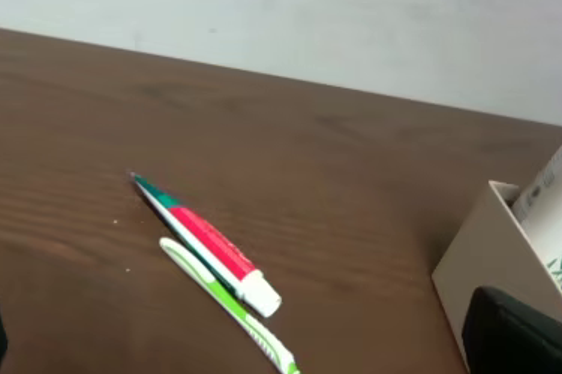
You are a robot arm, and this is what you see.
Input: How far would my fingertips travel in a straight line to get to the green toothbrush at (x=281, y=356)? Write numbers in words.
Output: twenty centimetres
Input: I want to know the distance between the gripper fingertips and the red-green toothpaste at (x=227, y=262). Write numbers in words.
Output: twenty-two centimetres
